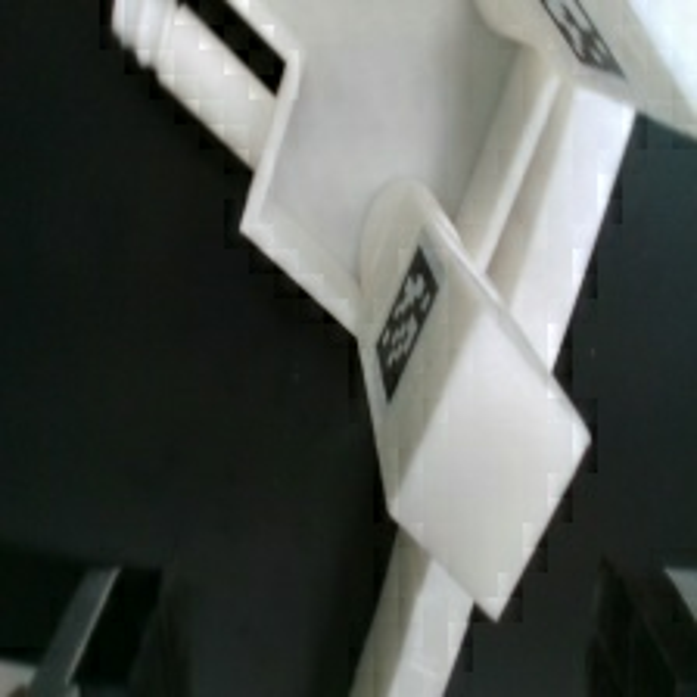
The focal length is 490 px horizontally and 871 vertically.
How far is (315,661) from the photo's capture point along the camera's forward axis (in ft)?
0.725

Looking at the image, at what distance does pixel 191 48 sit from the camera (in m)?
0.144

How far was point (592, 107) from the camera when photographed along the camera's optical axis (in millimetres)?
147

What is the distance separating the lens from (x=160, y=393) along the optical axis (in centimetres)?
18.6

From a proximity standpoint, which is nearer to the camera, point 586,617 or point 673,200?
point 673,200

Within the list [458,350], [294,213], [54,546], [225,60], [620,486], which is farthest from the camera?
[620,486]

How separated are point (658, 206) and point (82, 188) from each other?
0.211 m

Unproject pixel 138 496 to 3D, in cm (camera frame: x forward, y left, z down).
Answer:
(19.4, 8.5, 3.4)

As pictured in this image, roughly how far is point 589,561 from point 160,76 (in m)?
0.209

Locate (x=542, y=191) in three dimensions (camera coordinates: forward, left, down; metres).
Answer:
(0.152, -0.059, -0.026)

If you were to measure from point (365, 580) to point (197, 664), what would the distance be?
7.6cm

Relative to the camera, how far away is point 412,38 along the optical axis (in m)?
0.164

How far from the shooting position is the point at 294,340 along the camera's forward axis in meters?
0.186

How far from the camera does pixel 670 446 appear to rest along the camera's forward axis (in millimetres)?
216

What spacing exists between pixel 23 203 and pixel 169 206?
0.156 feet

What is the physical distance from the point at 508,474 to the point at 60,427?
0.537ft

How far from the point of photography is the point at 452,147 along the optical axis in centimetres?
17.3

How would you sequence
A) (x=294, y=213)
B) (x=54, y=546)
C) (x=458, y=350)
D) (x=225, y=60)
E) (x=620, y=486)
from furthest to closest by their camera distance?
(x=620, y=486), (x=54, y=546), (x=294, y=213), (x=225, y=60), (x=458, y=350)

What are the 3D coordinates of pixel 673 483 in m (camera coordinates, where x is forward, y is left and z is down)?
(0.221, -0.143, 0.035)

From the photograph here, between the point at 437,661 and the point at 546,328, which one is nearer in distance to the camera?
the point at 546,328

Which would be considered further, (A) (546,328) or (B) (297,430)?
(B) (297,430)

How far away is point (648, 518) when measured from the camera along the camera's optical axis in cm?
22.3
